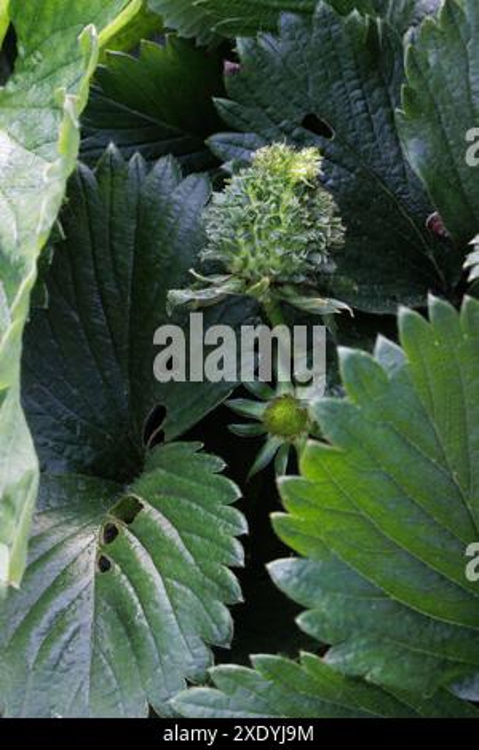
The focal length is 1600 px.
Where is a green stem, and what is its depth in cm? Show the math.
Location: (281, 356)
Endpoints: (270, 297), (286, 391)
Size in the image = √((286 - 270)² + (391 - 297)²) = 95 px
Real size ≈ 1.7 cm
Distance from the camera = focal length × real size / size in the image = 1600 × 1.7 / 95 = 28.6 cm
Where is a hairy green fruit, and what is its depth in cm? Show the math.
Location: (270, 235)
Endpoints: (214, 303), (313, 149)
Size in the image = √((313 - 214)² + (303 - 149)²) = 183 px
Real size ≈ 3.2 cm
Distance from the camera = focal length × real size / size in the image = 1600 × 3.2 / 183 = 28.0 cm
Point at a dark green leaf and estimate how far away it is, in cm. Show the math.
Location: (155, 104)
Endpoints: (83, 130), (221, 82)
Size in the image = √((221 - 83)² + (130 - 82)²) = 146 px
Real size ≈ 3.0 cm
Distance from the camera = focal length × real size / size in the image = 1600 × 3.0 / 146 = 32.9 cm
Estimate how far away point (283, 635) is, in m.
0.29
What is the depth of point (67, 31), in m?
0.29
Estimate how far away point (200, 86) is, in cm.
33.4
